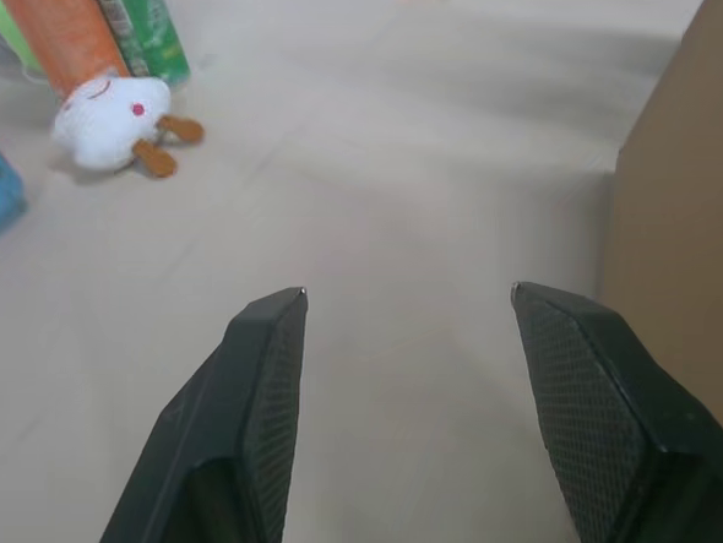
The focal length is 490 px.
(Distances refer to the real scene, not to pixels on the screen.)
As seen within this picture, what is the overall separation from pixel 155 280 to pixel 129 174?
0.114m

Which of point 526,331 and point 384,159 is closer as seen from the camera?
point 526,331

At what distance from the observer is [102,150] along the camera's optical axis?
0.324m

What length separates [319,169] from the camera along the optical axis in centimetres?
31.6

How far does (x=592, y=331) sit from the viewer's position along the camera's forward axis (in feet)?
0.229

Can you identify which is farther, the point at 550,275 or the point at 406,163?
the point at 406,163

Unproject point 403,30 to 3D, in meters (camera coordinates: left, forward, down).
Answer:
(-0.040, 0.452, -0.226)

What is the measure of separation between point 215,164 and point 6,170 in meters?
0.130

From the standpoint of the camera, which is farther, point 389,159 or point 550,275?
point 389,159

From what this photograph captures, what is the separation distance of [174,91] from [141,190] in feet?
0.441

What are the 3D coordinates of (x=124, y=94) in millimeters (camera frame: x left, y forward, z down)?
(162, 333, -121)

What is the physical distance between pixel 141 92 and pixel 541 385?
1.133ft

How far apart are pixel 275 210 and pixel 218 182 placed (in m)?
0.054

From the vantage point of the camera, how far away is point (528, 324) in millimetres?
94

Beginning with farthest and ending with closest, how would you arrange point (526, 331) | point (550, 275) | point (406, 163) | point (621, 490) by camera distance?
point (406, 163) > point (550, 275) > point (526, 331) > point (621, 490)

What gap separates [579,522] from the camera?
0.071m

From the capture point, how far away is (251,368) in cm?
6.7

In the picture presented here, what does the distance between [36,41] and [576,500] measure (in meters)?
0.423

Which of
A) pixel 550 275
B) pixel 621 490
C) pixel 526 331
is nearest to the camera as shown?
pixel 621 490

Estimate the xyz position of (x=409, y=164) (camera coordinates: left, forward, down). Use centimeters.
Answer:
(-3.1, 30.8, -6.8)

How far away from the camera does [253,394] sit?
6.3cm

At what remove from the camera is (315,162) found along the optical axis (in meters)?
0.321

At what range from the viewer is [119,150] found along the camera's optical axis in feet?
1.075
